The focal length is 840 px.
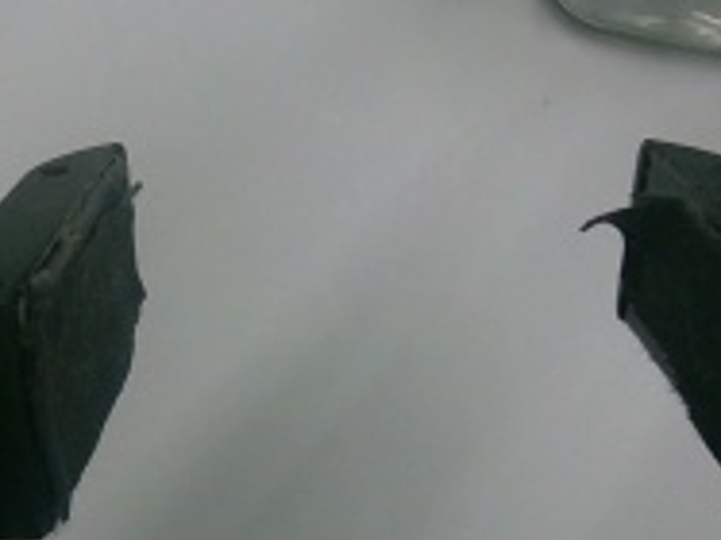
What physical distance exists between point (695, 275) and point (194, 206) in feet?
0.381

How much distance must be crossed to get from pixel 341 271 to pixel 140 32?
77 millimetres

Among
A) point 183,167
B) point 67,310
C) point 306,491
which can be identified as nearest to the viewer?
point 67,310

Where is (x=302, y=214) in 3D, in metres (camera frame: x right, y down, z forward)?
(-0.013, -0.013, 0.186)

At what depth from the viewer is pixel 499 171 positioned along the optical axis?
20.0 cm

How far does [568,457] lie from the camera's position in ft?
0.576

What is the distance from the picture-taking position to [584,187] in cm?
20.2

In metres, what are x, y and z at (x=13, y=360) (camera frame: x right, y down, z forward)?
(-0.030, 0.008, 0.072)

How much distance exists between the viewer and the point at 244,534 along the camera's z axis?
158mm

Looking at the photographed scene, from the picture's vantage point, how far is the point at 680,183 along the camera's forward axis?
0.095 meters

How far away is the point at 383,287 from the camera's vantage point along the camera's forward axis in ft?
0.599

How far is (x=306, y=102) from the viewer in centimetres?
19.7

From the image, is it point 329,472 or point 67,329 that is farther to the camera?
point 329,472

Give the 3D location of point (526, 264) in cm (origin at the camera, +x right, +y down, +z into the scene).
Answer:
(3.7, -0.2, 19.1)

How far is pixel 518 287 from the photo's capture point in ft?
0.618

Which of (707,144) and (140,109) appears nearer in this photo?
(140,109)

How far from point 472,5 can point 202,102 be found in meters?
0.077

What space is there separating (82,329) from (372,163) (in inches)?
4.67

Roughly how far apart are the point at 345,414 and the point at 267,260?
37 millimetres

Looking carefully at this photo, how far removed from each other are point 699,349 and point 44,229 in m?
0.070

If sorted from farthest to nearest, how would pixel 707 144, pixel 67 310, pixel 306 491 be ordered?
pixel 707 144 > pixel 306 491 > pixel 67 310

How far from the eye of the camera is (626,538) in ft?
0.563

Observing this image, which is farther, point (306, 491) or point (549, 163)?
point (549, 163)
